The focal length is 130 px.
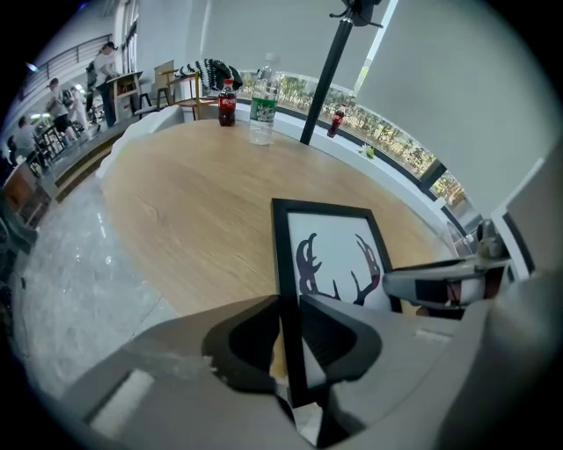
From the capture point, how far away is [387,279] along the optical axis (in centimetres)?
13.5

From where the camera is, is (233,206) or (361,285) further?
(233,206)

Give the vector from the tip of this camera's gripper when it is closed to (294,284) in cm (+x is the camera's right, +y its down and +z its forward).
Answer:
(0.1, -0.2, 0.4)

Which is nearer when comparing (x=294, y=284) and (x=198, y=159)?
(x=294, y=284)

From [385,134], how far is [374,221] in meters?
1.233

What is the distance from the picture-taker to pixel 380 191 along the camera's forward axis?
1.103ft

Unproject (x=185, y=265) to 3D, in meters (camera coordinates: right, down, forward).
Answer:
(-0.112, 0.044, 0.125)

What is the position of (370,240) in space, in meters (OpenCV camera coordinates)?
(0.109, 0.017, 0.151)

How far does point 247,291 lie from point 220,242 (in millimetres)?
67

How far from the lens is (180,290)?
110 millimetres

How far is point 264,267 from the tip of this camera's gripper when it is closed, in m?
0.049

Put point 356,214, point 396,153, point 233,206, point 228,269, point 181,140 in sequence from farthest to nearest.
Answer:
1. point 396,153
2. point 181,140
3. point 233,206
4. point 356,214
5. point 228,269

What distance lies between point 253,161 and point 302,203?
191 mm

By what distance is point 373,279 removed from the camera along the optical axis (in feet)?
0.434

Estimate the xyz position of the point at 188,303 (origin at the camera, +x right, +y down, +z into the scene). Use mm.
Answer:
(-98, 78, 106)

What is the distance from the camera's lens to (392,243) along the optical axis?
0.220m

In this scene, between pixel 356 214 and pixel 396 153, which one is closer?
pixel 356 214

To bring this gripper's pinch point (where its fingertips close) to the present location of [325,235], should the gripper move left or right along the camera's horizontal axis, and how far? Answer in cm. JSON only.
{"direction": "right", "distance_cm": 3.7}

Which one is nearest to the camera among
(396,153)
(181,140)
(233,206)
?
(233,206)

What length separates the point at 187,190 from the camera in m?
0.184

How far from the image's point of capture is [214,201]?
0.183 metres

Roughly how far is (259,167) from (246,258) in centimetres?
19.5

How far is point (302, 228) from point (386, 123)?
4.264ft

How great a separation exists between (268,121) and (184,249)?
0.331 metres

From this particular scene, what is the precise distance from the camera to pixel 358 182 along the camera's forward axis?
32.5 centimetres

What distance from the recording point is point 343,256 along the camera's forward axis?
13.5 cm
